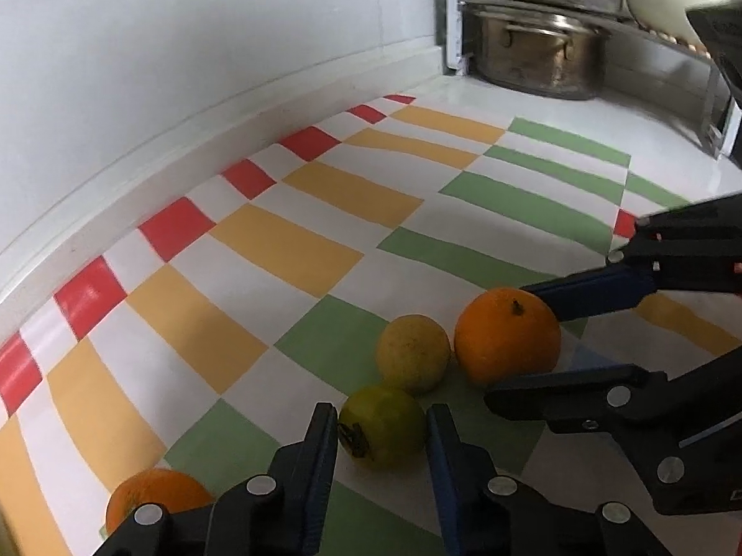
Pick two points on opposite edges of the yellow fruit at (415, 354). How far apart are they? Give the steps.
Actual size ≈ 2.7 cm
Edges: (379, 339), (447, 367)
Size in pixels = √((447 − 379)² + (367 − 339)²) = 74 px
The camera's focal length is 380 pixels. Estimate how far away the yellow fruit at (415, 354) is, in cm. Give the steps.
Depth = focal length × actual size ÷ size in pixels = 380 × 2.7 ÷ 74 = 13.9 cm
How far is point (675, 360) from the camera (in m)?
0.143
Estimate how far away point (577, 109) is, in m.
0.373
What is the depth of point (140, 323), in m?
0.180
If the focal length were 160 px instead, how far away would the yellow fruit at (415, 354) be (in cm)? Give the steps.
Depth = focal length × actual size ÷ size in pixels = 160 × 2.7 ÷ 74 = 5.8 cm
